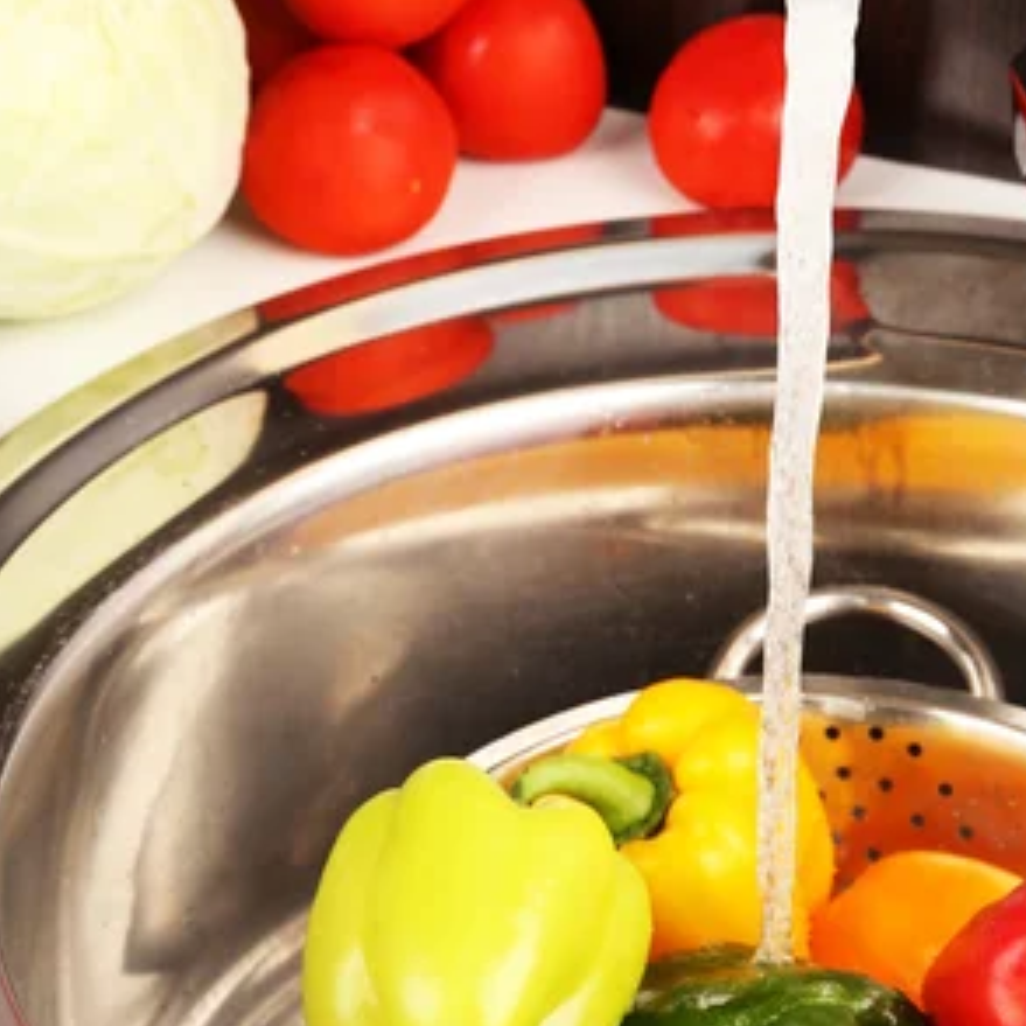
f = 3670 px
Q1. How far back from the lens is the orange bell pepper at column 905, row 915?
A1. around 38.6 inches

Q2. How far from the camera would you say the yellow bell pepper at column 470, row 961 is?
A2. around 34.6 inches

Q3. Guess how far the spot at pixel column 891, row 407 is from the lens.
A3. around 42.7 inches

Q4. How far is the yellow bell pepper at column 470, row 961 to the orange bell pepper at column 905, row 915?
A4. around 5.9 inches

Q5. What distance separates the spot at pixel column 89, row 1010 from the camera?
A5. around 38.6 inches

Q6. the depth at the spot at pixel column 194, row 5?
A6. around 43.0 inches

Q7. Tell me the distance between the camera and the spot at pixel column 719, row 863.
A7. around 38.7 inches

